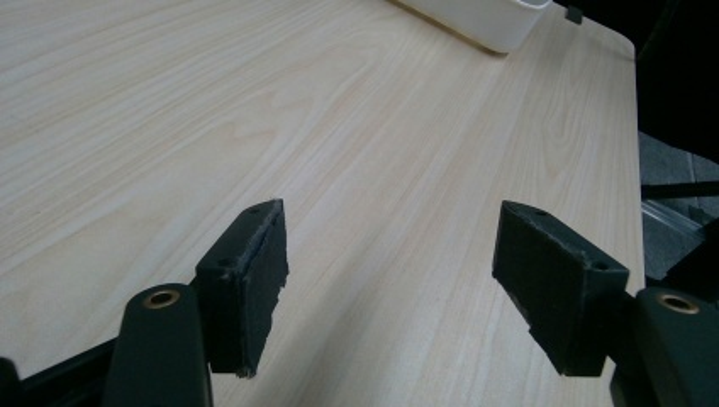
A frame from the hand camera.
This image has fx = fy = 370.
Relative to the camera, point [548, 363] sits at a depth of 17.3 cm.
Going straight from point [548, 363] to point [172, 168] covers 20.7 cm.
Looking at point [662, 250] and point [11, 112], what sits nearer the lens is point [11, 112].
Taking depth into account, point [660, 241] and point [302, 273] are 150.8 cm apart.
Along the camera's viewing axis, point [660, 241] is 124.6 cm out.
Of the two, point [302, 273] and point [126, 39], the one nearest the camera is point [302, 273].
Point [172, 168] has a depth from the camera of 18.6 cm.
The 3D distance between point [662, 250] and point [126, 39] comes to 154.7 cm.
